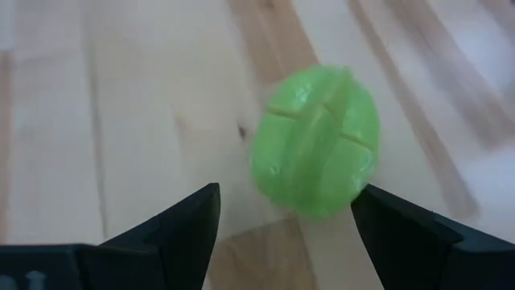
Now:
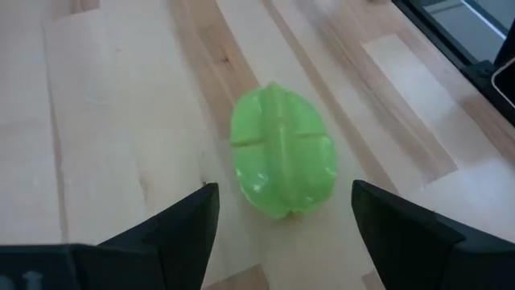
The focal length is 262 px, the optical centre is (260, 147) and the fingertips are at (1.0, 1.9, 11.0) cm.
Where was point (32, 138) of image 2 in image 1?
[67, 72]
